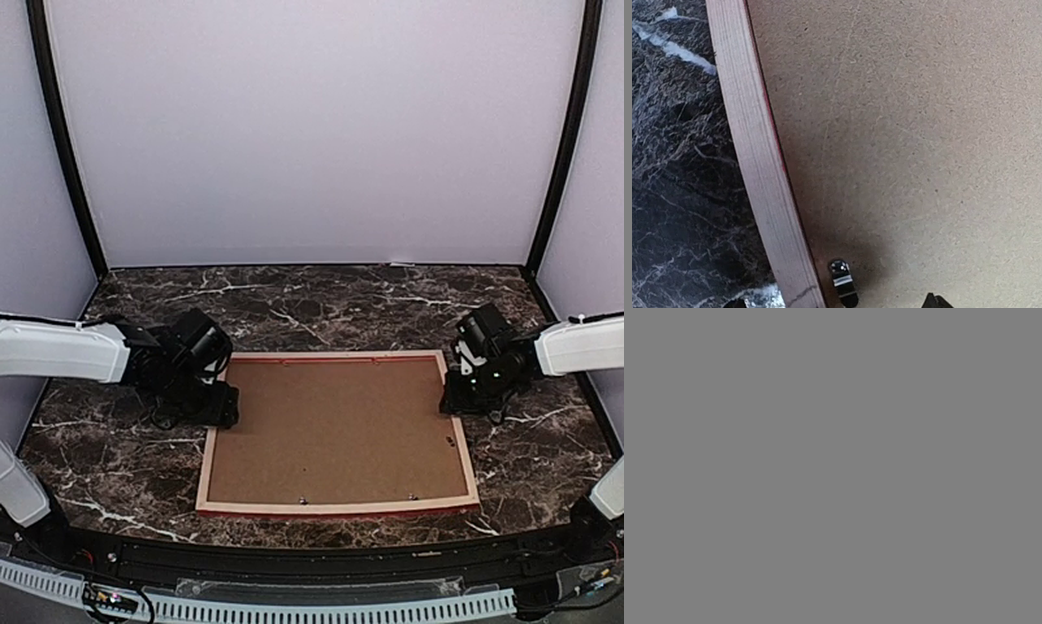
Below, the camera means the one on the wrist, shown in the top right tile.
Question: What's the range from the camera to the spot at pixel [771, 17]? No need to be exact.
Answer: Around 12 centimeters

Question: Can you tell how far the metal clip at pixel [842, 282] is from the camera? No need to be exact.
Answer: Around 12 centimeters

Question: What's the straight distance from the metal clip at pixel [842, 282] over to the spot at pixel [966, 15]? No need to be exact.
Answer: Around 14 centimeters

Question: How far is the spot at pixel [968, 7] to the spot at pixel [710, 172]? No need to be exact.
Answer: Around 15 centimeters

Question: Say how far the spot at pixel [834, 203] is from the spot at pixel [763, 144]. No need to be exact.
Answer: Around 4 centimeters

Question: I need to know: is the spot at pixel [966, 15] over 20 centimeters from the camera? Reply YES or NO.
Answer: NO

Question: Depth of the spot at pixel [968, 7] from the viewer? No need to be exact.
Answer: Around 13 centimeters

